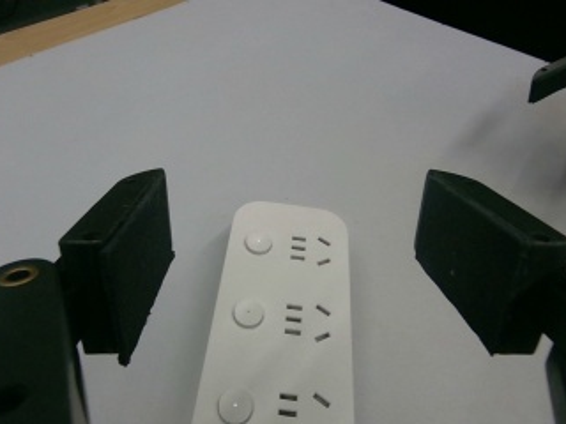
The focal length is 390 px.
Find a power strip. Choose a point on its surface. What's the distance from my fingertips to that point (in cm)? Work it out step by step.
Where the fingertips would meet: at (301, 219), depth ≈ 11.2 cm
Power strip: at (278, 359), depth ≈ 17.5 cm
Forward = object depth − fingertip depth = 17.5 − 11.2 = 6.3 cm
Right of the fingertips ≈ -0.5 cm
Down from the fingertips ≈ 6.5 cm
Total distance = √(forward² + right² + down²) = √(6.3² + (-0.5)² + 6.5²) = 9.1 cm
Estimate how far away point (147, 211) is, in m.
0.091
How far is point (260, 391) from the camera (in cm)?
16.6
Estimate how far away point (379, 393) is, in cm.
19.7
